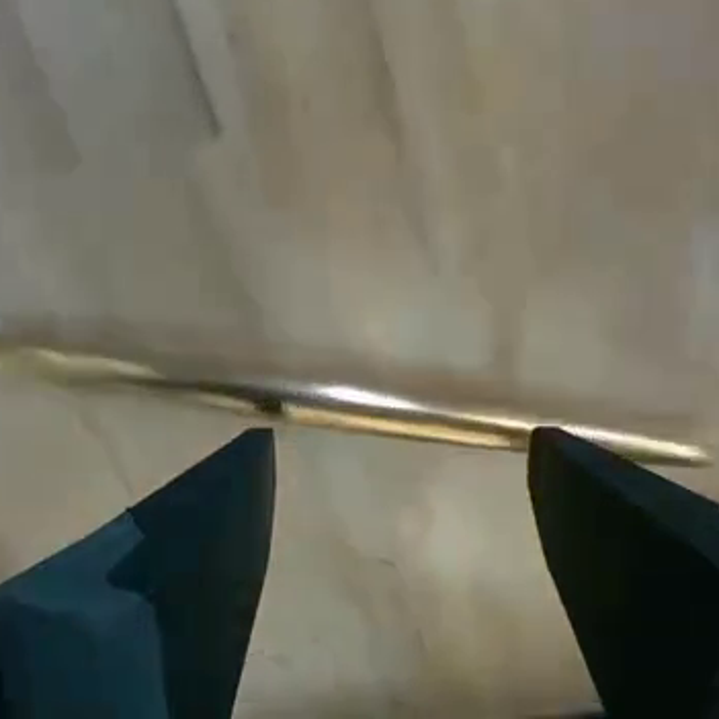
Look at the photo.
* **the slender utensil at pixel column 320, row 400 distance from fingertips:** 2 centimetres
